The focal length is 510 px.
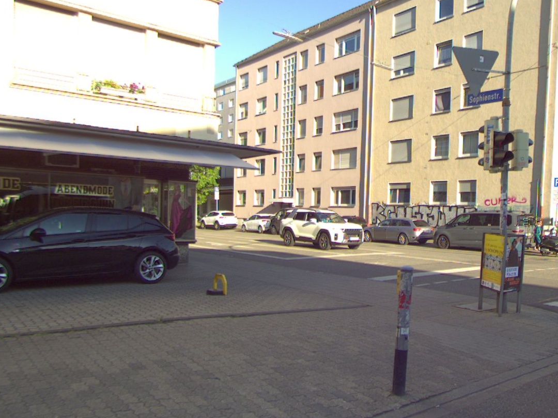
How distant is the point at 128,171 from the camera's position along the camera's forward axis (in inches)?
498

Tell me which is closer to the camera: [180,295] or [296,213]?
[180,295]

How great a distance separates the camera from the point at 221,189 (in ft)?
185

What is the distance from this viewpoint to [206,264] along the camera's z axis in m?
13.7

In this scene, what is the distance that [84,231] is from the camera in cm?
980

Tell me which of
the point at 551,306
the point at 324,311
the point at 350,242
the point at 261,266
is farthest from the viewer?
the point at 350,242

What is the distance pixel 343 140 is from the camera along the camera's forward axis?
127ft

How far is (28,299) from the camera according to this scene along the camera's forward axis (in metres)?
8.16

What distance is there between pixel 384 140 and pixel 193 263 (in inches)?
934

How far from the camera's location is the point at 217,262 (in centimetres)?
1468

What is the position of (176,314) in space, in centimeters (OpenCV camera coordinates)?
(-127, 128, 658)

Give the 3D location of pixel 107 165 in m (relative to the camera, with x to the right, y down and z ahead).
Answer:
(-4.25, -1.02, 13.48)

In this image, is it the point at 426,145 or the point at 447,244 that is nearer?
the point at 447,244

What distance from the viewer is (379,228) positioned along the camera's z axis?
29427 mm

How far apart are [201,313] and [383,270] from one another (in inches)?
313

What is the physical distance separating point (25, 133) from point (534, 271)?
12.3 metres

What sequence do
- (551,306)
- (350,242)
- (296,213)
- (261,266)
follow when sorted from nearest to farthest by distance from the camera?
(551,306), (261,266), (350,242), (296,213)

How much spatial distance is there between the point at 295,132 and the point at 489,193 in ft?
64.7

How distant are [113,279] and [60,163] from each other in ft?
9.99

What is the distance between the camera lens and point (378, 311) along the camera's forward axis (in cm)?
749

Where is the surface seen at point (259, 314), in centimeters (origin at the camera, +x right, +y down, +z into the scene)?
(-26, 139, 703)

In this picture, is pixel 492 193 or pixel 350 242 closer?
pixel 350 242

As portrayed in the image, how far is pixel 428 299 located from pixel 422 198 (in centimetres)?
2405
